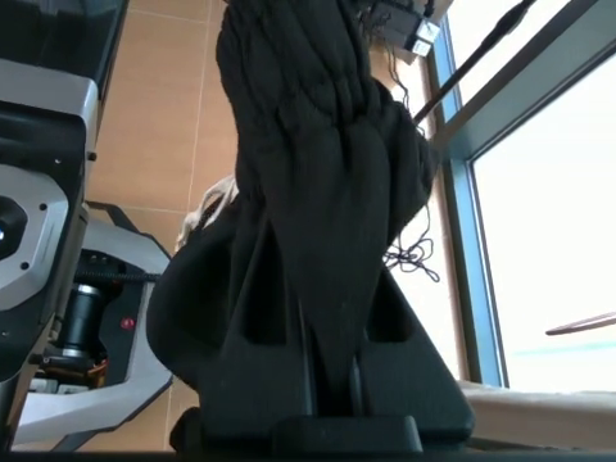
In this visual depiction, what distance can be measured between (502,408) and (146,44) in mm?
1590

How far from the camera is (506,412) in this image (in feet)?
3.203

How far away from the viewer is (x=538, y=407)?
0.883 meters

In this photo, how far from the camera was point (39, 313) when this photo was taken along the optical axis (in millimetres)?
369

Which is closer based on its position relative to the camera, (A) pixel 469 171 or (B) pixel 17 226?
(B) pixel 17 226

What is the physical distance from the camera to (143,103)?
4.555 ft

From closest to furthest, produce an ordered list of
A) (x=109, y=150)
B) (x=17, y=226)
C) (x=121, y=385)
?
(x=17, y=226) < (x=121, y=385) < (x=109, y=150)

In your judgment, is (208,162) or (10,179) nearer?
(10,179)

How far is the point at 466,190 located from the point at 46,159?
4.727 feet

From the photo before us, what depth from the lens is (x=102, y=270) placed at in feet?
3.165

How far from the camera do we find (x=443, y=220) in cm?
154.3

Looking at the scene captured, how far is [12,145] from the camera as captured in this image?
15.99 inches

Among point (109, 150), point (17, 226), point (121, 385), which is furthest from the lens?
point (109, 150)

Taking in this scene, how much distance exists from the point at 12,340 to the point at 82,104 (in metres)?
0.245

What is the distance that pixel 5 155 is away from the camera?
400 millimetres

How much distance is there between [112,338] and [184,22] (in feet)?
3.976

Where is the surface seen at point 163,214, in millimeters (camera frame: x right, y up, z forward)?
(-461, 52, 1283)

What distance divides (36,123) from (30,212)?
0.322 feet

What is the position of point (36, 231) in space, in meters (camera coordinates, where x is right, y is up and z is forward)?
(-0.262, 0.000, 0.376)

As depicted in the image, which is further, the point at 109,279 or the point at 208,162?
the point at 208,162

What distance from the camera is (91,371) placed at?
936 millimetres

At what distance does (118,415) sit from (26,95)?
0.741 m

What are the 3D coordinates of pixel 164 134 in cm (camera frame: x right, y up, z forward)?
(-49.0, 33.2, 137.2)
